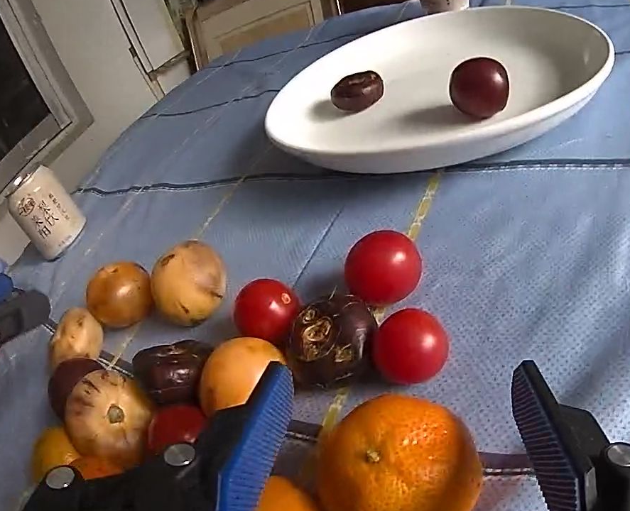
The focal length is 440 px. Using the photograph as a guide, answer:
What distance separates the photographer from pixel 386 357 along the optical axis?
15.1 centimetres

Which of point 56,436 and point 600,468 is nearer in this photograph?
point 600,468

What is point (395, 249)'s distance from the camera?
0.18m

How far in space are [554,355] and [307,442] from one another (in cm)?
9.9

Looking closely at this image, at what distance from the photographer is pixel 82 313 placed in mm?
248

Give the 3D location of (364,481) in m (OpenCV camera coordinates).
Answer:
(0.011, 0.058, 0.102)

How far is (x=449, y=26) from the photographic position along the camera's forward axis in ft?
1.19

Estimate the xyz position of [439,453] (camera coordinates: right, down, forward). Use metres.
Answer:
(0.030, 0.052, 0.102)

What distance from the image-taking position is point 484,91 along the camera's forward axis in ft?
0.76

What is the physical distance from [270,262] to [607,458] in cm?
20.3

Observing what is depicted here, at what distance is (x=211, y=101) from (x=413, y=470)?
0.55 m

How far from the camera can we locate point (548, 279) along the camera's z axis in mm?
163

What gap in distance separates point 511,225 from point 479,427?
0.10m

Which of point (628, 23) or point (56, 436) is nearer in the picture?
point (56, 436)

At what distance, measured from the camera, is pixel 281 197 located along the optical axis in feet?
0.96

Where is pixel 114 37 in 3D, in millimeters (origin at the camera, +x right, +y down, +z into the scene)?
(-772, -777, 1344)

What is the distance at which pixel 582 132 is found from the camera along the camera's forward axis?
21.8 cm

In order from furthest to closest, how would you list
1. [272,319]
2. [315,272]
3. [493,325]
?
1. [315,272]
2. [272,319]
3. [493,325]

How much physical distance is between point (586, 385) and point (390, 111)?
24.2 cm

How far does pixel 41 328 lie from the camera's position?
0.33 m

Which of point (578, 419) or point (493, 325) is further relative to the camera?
point (493, 325)

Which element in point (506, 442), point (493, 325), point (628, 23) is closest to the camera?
point (506, 442)

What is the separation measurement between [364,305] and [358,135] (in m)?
0.16
